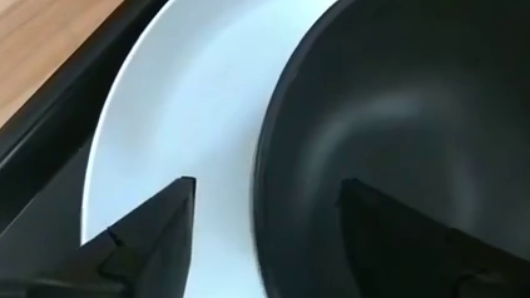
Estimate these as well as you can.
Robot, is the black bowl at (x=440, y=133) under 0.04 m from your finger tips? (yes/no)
no
